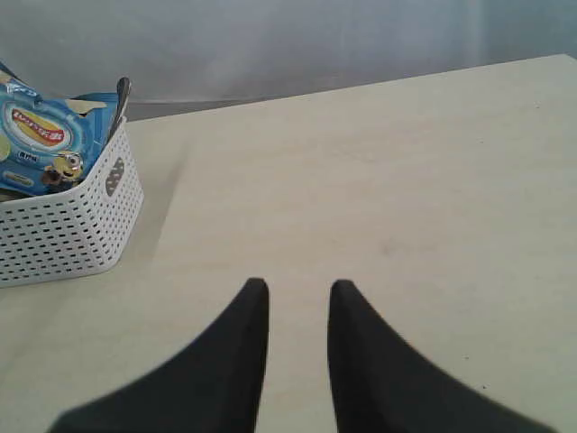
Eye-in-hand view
quick check: the basket located at 64,234 or the steel handle located at 121,100 closer to cam?
A: the basket B: the steel handle
A
quick check: pixel 76,83 or pixel 224,175 closer to cam?
A: pixel 76,83 B: pixel 224,175
B
quick check: pixel 239,297 or pixel 231,295 closer to cam?
A: pixel 239,297 B: pixel 231,295
A
quick check: pixel 443,152 or pixel 343,339 closer to cam?
A: pixel 343,339 B: pixel 443,152
A
